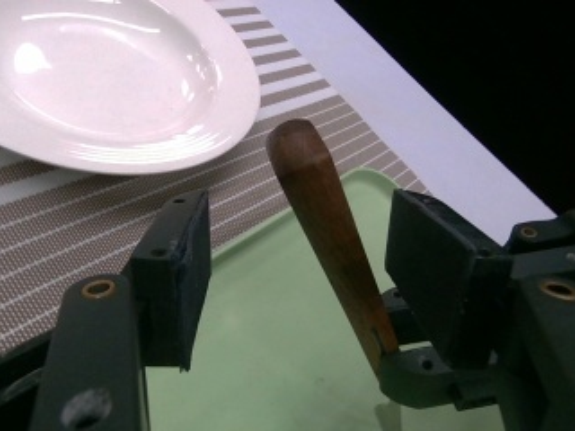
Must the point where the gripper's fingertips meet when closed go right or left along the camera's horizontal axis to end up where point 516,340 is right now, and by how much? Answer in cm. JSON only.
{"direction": "right", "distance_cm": 3.9}

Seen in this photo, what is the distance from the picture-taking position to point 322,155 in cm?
7.3

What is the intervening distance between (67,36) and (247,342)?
0.780 ft

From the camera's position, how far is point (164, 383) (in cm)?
17.9

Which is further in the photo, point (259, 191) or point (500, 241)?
point (500, 241)

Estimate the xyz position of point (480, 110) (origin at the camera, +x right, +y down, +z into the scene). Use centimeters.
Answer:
(32.5, -17.8, 68.1)

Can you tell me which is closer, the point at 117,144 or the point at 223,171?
the point at 117,144

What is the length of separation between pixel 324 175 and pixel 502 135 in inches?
27.80

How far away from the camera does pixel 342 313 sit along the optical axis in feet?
0.815

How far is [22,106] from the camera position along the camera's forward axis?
0.695ft

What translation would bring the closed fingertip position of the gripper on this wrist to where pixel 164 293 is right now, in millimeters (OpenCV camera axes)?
(-25, 13, -40)

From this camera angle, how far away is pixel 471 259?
2.91 inches

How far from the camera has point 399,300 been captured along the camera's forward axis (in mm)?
133

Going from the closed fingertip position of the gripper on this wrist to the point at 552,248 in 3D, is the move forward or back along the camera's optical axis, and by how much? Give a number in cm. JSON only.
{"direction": "forward", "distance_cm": 2.8}

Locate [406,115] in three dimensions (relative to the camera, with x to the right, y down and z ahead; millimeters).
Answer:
(128, -108, 431)

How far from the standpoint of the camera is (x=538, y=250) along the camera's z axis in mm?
142

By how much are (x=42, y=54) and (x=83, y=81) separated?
0.102 ft

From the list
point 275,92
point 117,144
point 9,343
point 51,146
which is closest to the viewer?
point 9,343

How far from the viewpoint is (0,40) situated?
0.227 meters

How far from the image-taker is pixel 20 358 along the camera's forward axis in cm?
6.2

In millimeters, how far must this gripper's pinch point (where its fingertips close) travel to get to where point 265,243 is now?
139

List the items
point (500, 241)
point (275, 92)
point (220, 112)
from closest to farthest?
point (220, 112)
point (275, 92)
point (500, 241)

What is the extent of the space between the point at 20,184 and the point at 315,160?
197 mm

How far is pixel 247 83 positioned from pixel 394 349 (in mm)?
220

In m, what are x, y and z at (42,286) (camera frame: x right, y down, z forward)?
(-0.118, 0.034, 0.179)

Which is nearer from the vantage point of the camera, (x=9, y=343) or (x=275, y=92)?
(x=9, y=343)

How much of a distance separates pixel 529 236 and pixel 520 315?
0.089 metres
